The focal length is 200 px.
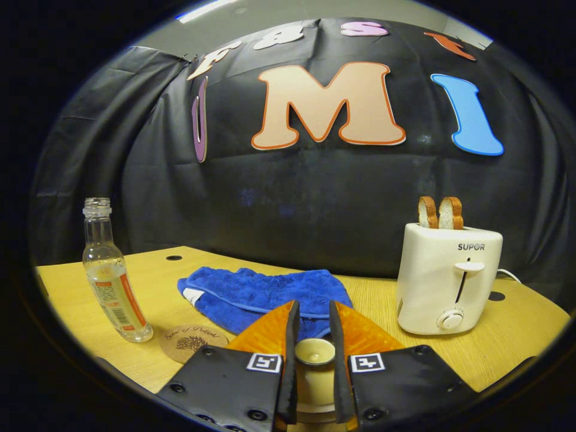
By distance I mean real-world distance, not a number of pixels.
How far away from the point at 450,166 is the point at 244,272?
1.852 feet

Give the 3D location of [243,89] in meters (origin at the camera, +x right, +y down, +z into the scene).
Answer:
(-0.168, -0.477, 0.499)

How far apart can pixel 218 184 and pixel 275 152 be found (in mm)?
223

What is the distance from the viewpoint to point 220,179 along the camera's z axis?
0.56 meters

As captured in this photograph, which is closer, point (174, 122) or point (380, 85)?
point (380, 85)

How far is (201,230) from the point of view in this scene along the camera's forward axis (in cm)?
64.7

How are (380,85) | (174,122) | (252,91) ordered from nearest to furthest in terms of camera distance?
1. (380,85)
2. (252,91)
3. (174,122)

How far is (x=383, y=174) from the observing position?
0.38 m

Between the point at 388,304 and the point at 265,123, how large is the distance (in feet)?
1.88

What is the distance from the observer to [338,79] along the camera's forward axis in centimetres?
38.6

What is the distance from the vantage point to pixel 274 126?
1.512ft

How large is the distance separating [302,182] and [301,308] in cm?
32.5

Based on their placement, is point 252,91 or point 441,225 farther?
point 252,91

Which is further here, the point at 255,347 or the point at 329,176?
the point at 329,176

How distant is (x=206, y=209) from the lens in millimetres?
615

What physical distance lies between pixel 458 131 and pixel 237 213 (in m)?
0.66

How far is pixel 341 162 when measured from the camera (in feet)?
1.36

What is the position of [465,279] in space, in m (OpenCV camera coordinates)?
(0.200, 0.084, 0.138)

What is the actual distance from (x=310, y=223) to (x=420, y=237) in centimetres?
30.1

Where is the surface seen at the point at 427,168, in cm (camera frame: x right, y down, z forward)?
(30.8, -12.6, 33.6)

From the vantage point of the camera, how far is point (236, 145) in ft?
1.70

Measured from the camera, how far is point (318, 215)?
0.46 meters

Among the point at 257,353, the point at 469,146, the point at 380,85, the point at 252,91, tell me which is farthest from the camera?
the point at 252,91
